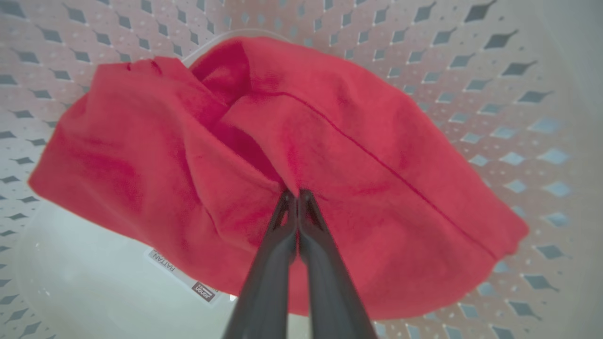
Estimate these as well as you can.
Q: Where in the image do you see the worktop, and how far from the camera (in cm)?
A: not found
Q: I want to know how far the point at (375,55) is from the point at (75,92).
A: 17.8 cm
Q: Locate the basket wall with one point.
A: (518,94)
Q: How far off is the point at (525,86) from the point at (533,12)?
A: 2.5 cm
